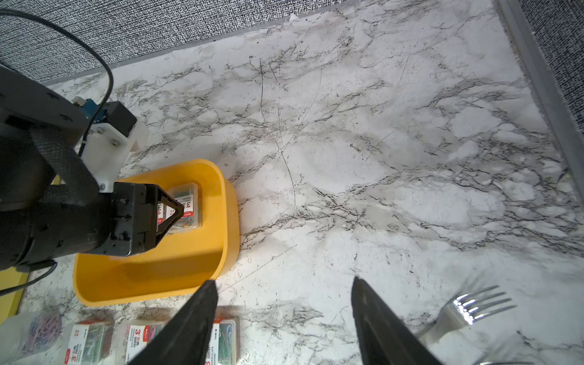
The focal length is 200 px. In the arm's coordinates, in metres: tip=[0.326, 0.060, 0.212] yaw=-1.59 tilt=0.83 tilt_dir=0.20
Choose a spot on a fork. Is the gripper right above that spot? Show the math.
Fork: pixel (474, 309)
Spot straight below the gripper: (318, 269)
Error right in the picture ≈ 0.173 m
Error up in the picture ≈ -0.035 m
Picture right, in the arm's axes = (cos(yaw), sin(yaw)) = (cos(-1.59), sin(-1.59)) = (-0.019, -1.000)
Picture up, in the arm's axes = (-sin(yaw), cos(yaw)) = (1.000, -0.019)
Move = error right × picture right + error up × picture up = 0.173 × (-0.019, -1.000) + (-0.035) × (1.000, -0.019) = (-0.038, -0.172) m
New position = tip + move = (0.326, 0.060) + (-0.038, -0.172) = (0.288, -0.112) m
Distance to move = √((-0.038)² + (-0.172)²) = 0.176 m
Lined up (within 0.02 m)? 0.176 ≥ 0.02, so no
